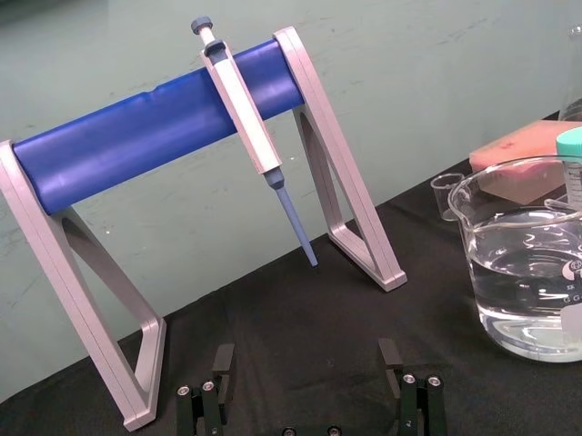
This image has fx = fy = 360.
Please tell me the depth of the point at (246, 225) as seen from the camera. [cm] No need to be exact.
It's 84cm away.

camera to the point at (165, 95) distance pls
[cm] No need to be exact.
The point at (165, 95) sits about 32cm away.

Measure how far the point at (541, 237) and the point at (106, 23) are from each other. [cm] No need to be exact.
That's roughly 73cm.

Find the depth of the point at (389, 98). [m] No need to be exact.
0.85m.

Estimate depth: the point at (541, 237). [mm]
216mm from the camera.

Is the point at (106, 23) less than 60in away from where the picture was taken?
Yes

